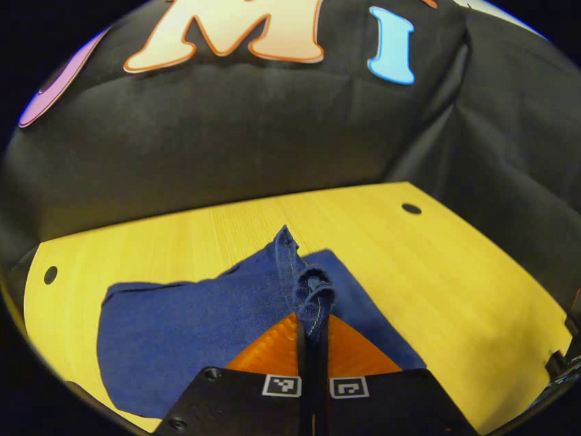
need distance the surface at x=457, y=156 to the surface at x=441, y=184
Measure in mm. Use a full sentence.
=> Measured in 3D, the distance from the surface at x=457, y=156 to the surface at x=441, y=184 is 93 mm.
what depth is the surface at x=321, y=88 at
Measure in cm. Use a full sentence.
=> In camera coordinates, the surface at x=321, y=88 has a depth of 32.9 cm.
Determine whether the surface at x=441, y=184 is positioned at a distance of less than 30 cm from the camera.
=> No.
